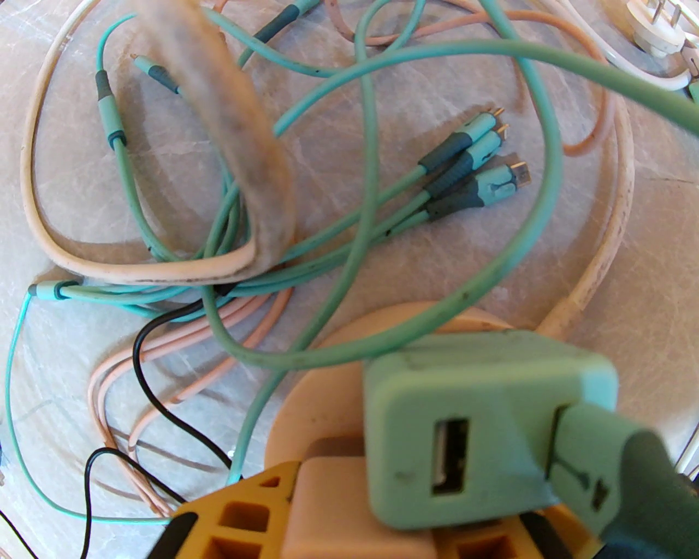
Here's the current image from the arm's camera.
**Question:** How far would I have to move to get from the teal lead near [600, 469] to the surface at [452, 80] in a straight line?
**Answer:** 12.4 cm

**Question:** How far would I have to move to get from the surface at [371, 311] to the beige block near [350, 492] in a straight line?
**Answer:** 6.5 cm

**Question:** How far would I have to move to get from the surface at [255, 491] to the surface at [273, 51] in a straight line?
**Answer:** 13.6 cm

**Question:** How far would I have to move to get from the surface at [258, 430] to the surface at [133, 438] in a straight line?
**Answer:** 6.1 cm

